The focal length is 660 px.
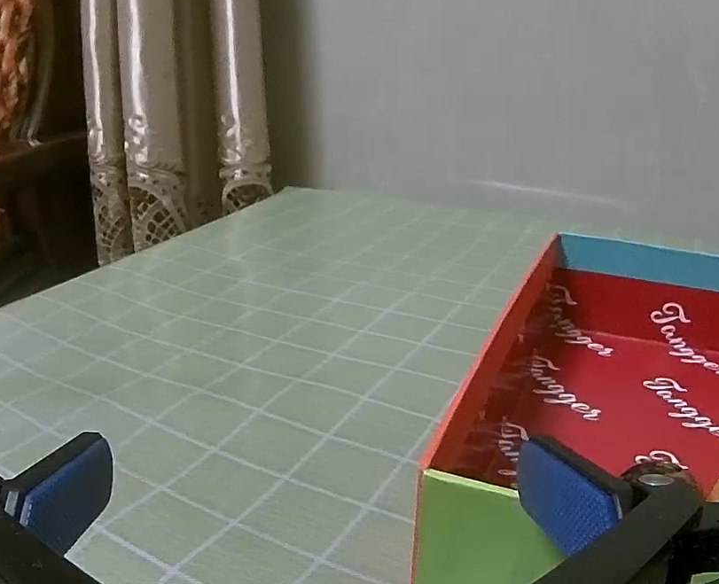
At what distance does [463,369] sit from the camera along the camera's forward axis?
0.342 m

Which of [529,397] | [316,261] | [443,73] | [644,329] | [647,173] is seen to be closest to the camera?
[529,397]

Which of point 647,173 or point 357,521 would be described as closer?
point 357,521

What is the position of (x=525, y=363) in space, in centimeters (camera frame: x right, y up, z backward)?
(8.0, -3.5, -31.2)

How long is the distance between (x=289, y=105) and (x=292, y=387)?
1.744 ft

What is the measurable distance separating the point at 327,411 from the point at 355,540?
8.8 centimetres

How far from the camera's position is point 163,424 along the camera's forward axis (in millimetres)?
290

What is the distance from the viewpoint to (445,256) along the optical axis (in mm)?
511

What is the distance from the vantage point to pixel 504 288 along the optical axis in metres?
0.445

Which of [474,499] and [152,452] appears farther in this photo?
[152,452]

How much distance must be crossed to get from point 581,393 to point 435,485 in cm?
17.2

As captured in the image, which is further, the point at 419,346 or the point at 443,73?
the point at 443,73

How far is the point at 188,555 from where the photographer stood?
0.699 ft

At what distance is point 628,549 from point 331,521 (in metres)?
0.170

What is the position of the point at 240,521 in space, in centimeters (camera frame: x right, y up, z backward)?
(-4.3, -8.5, -23.2)

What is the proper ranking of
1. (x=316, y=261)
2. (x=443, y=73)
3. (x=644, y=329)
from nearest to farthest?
(x=644, y=329), (x=316, y=261), (x=443, y=73)

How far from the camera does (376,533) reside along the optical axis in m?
0.228

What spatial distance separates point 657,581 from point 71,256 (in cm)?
82.1

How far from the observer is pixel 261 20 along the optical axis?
76.0 cm

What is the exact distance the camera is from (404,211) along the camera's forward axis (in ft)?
2.085

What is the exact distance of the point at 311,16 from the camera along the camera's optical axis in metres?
0.726

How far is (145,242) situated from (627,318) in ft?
1.759

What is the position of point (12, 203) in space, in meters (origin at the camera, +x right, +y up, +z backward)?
(-0.436, 0.112, -0.752)
